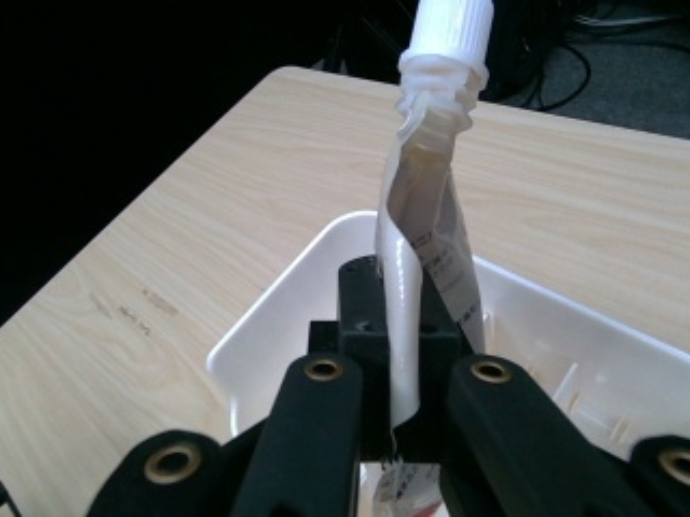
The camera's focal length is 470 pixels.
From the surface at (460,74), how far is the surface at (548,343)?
18.2 centimetres.
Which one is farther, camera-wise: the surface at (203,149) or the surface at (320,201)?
The surface at (203,149).
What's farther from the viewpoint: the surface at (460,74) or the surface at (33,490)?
The surface at (33,490).
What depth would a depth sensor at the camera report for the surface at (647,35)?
134.4 centimetres.
